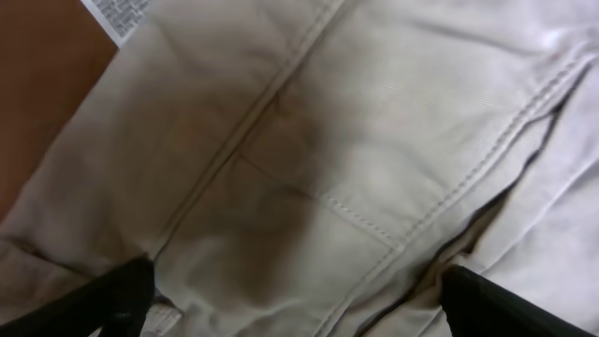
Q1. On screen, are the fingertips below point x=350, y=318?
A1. No.

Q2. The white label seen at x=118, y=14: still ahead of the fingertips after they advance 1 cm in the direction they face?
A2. Yes

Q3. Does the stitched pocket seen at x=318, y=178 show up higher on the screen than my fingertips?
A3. Yes.

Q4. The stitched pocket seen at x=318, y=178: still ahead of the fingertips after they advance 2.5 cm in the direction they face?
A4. No

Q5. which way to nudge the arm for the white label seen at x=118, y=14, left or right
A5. Going by the photo, left.

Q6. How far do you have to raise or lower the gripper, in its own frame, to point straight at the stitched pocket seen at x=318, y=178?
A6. It's 2.9 cm up in the gripper's frame.

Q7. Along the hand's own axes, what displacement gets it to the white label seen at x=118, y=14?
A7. Move the gripper 5.0 cm left, 7.4 cm up and 2.4 cm forward.

